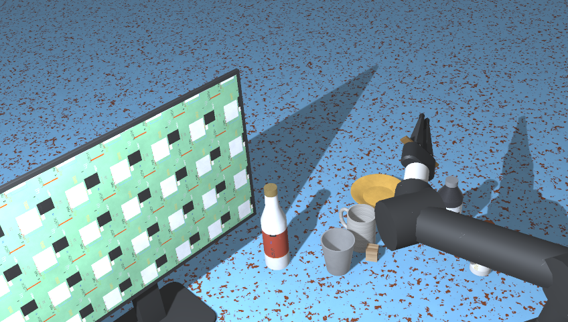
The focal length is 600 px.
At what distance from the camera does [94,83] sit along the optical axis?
7.483 ft

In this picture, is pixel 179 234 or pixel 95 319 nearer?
pixel 95 319

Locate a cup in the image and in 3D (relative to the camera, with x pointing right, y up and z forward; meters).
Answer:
(337,242), at (0.129, -0.194, 1.441)

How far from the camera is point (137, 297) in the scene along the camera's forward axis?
1.26 meters

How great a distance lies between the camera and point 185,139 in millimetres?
1168

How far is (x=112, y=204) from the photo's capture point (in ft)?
3.61

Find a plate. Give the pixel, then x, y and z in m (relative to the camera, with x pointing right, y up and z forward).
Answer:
(374,188), at (0.249, -0.077, 1.668)

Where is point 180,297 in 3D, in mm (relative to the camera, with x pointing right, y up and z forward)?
(-238, -313, 1389)

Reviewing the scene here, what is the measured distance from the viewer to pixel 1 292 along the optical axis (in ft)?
3.29

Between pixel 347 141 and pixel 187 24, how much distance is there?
1157 millimetres

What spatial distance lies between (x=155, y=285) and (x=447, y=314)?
0.63 meters

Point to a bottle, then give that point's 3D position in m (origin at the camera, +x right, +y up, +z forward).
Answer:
(274, 231), at (-0.021, -0.160, 1.377)

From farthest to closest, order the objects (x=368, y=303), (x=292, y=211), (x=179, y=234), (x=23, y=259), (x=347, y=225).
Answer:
(x=292, y=211), (x=347, y=225), (x=368, y=303), (x=179, y=234), (x=23, y=259)

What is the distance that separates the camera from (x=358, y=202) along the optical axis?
1.60 metres

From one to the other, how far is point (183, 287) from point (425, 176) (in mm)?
623

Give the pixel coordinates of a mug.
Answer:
[358,229]

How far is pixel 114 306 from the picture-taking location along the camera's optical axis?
47.44 inches

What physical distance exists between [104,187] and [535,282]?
738 millimetres

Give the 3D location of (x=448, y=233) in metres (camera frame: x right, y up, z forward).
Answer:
(0.281, -0.123, 1.034)

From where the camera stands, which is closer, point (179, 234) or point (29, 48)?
point (179, 234)

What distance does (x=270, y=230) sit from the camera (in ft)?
4.51
